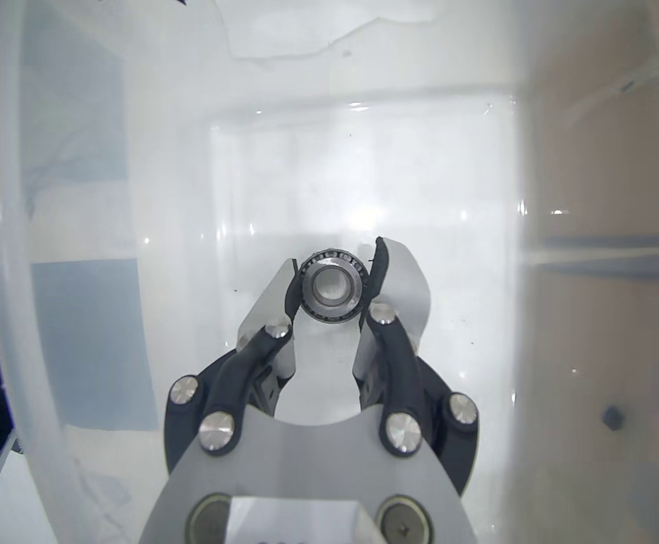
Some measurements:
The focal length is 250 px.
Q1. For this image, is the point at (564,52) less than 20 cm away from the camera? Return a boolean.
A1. True

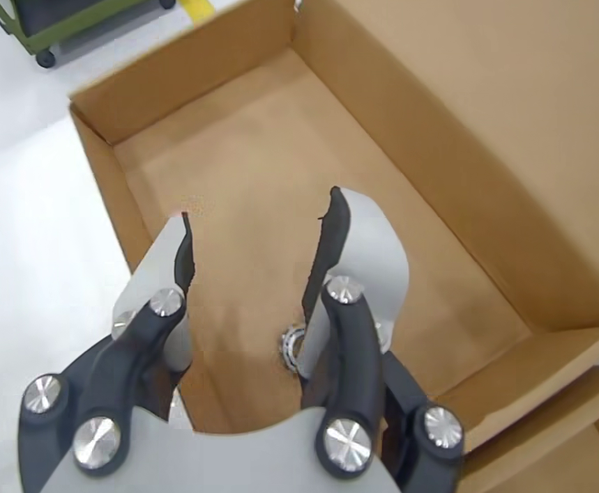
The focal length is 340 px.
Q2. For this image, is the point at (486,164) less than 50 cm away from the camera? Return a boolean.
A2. True

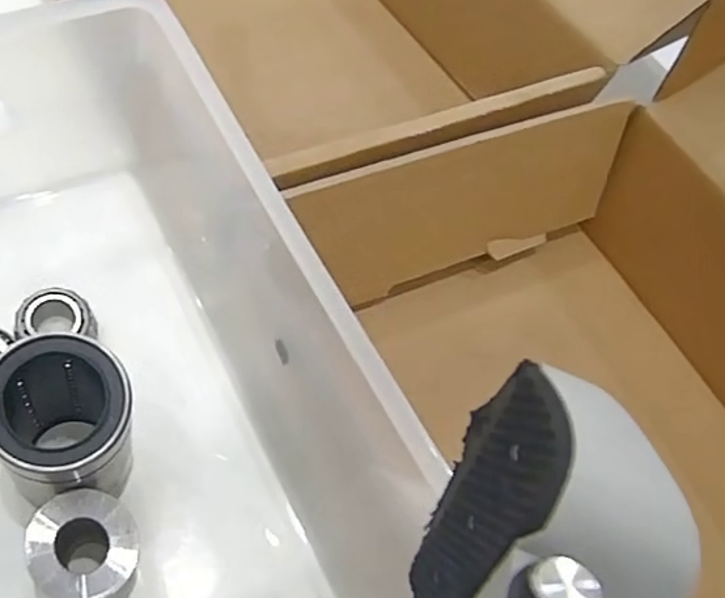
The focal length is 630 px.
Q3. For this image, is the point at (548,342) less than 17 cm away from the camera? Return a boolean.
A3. False

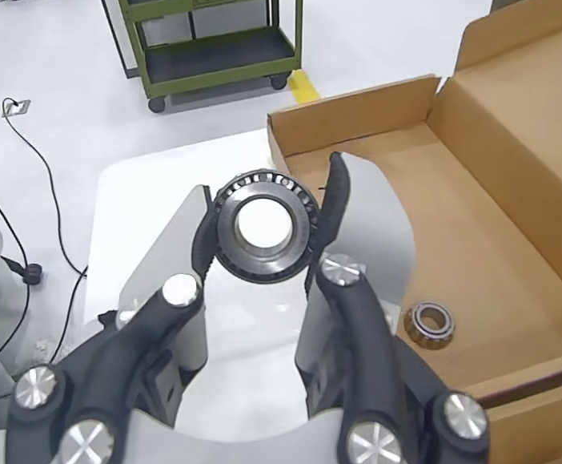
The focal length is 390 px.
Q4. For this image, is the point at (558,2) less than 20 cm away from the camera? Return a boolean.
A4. False

